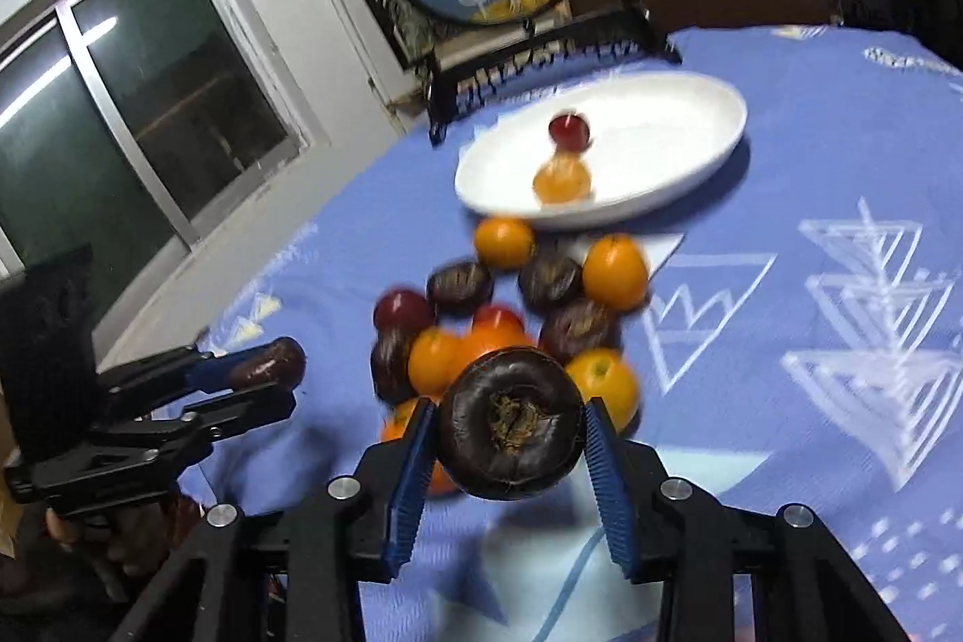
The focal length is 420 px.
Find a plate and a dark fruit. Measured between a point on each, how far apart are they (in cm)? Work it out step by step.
Plate: at (660, 130), depth ≈ 35.1 cm
Dark fruit: at (511, 430), depth ≈ 11.2 cm
Gap across the image ≈ 23.6 cm
Depth gap = 35.1 − 11.2 = 23.9 cm
Straight-line distance = √(gap across the image² + depth gap²) = √(23.6² + 23.9²) = 33.6 cm
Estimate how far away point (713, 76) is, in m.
0.43
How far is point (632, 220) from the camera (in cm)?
28.0
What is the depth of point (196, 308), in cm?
104.6
